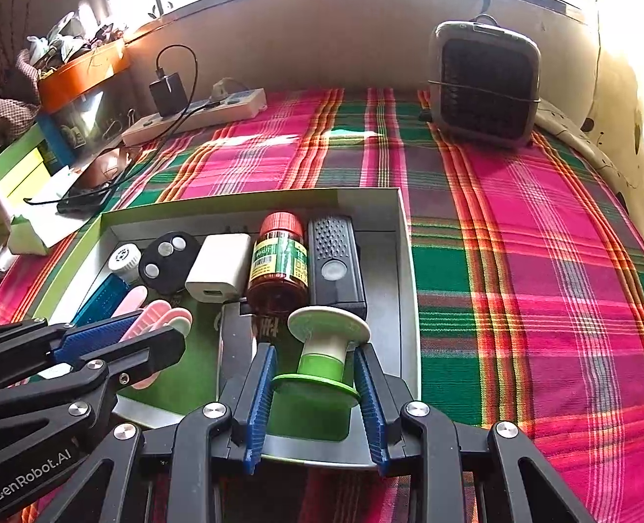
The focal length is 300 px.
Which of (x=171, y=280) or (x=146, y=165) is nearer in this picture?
(x=171, y=280)

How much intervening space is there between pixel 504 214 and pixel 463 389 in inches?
5.63

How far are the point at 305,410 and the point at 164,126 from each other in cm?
45.2

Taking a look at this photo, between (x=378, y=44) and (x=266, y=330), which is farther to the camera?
(x=378, y=44)

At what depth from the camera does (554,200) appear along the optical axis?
0.680 ft

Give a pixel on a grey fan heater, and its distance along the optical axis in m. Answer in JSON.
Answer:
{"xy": [486, 83], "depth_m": 0.224}

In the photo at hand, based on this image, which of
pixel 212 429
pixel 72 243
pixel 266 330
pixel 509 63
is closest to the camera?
pixel 212 429

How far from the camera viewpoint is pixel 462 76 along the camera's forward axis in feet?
0.76

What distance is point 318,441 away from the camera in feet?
0.38

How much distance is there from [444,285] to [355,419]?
91 mm

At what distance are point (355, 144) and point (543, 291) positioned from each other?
217mm

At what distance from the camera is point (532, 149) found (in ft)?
0.89

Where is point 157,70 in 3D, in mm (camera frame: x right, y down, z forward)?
(-259, -311, 360)

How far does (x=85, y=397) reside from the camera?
0.239ft

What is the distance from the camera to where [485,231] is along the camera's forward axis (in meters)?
0.19

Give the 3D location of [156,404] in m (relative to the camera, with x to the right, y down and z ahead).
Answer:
(-0.087, 0.075, 0.129)

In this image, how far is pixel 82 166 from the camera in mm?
434

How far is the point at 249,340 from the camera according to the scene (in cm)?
14.1
